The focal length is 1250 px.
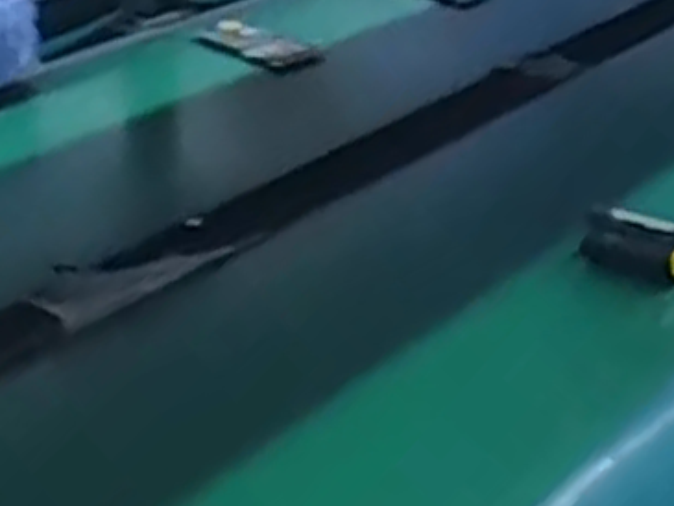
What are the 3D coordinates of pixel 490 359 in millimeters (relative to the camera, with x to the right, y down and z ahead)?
(104, 73, 864)

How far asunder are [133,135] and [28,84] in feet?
0.49

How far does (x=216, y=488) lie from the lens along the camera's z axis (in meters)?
0.85

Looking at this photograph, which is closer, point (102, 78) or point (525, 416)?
point (525, 416)

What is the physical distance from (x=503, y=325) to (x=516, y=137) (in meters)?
0.45

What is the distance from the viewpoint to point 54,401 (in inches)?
32.16

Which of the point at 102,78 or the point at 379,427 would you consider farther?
the point at 102,78

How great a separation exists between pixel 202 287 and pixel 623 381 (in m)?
0.29

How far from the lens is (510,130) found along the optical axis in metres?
1.27

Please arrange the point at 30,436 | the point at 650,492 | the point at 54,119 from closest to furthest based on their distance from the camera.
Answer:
the point at 650,492, the point at 30,436, the point at 54,119

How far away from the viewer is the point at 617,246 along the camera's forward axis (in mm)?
842

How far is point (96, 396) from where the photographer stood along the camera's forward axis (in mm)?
824

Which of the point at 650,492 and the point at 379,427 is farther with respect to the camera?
the point at 379,427

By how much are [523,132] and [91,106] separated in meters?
0.43

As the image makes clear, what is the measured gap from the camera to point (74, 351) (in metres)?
0.81

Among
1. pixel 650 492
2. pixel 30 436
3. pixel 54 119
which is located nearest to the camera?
pixel 650 492

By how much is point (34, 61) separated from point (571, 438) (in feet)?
1.84

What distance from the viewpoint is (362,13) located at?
1.43 meters

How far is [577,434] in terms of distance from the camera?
2.852 ft

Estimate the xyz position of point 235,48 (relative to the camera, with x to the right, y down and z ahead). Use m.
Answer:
(-0.100, -0.200, 1.230)

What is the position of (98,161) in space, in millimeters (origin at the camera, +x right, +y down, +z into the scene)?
(-234, -90, 1218)

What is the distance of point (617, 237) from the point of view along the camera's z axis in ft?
2.77

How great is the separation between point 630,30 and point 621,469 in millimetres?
1055
